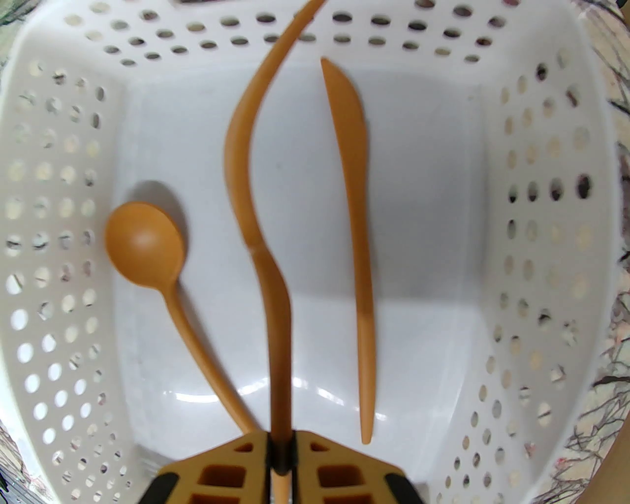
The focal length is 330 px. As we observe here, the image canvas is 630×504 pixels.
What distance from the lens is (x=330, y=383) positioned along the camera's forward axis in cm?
15.3

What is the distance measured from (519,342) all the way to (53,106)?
21.4 cm

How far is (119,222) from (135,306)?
48 mm

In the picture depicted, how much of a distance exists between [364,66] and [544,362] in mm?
146

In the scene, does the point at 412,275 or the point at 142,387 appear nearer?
the point at 412,275

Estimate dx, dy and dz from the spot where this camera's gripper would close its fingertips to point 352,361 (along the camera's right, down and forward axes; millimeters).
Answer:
(30, 1, 60)

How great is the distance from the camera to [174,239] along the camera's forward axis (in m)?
0.147

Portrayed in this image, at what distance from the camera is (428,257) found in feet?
0.458

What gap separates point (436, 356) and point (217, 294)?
11.2 cm

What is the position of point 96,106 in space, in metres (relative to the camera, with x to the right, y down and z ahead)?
(-0.094, -0.075, 0.132)

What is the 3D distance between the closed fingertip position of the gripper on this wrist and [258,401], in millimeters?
76

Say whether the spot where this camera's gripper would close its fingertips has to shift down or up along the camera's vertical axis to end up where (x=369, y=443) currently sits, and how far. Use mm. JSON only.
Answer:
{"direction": "down", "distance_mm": 53}

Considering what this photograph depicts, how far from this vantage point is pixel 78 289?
138 mm

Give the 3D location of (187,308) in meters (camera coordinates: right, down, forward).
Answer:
(-0.048, 0.027, 0.160)

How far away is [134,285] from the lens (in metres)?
0.163

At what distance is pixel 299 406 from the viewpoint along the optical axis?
156 millimetres

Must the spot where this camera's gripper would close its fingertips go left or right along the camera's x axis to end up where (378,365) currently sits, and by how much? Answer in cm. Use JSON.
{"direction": "right", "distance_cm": 4.3}

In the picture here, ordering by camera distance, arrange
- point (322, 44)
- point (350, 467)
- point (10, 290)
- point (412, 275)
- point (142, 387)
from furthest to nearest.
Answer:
point (142, 387) > point (412, 275) > point (322, 44) > point (10, 290) > point (350, 467)

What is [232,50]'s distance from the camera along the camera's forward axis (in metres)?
0.128

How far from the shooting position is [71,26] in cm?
8.5

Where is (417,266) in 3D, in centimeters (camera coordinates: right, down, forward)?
(6.0, 0.5, 14.1)

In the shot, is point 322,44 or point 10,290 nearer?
point 10,290

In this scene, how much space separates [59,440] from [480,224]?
0.232 metres

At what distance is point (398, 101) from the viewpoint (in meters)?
0.134

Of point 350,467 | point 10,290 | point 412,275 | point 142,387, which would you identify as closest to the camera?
point 350,467

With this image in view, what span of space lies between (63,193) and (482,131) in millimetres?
198
